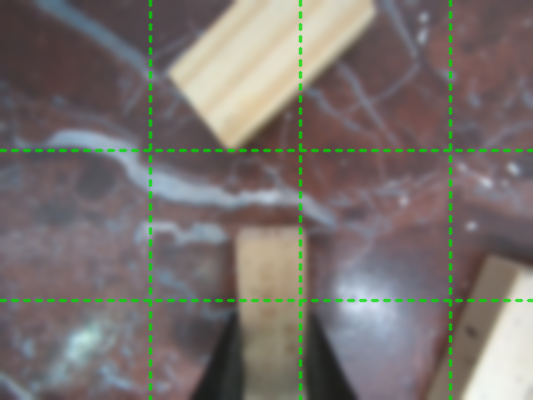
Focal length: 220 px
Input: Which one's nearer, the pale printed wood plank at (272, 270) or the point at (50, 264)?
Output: pale printed wood plank at (272, 270)
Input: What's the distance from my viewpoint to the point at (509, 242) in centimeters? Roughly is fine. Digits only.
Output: 9
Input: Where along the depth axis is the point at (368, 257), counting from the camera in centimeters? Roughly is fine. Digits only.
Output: 9
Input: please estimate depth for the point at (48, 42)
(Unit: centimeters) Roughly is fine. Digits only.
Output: 9
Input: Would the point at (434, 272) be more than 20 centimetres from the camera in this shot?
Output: Nope.
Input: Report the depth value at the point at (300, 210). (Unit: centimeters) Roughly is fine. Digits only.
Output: 9
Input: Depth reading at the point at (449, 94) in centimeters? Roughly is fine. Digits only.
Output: 8
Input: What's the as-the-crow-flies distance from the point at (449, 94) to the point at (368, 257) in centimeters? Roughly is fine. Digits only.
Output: 7
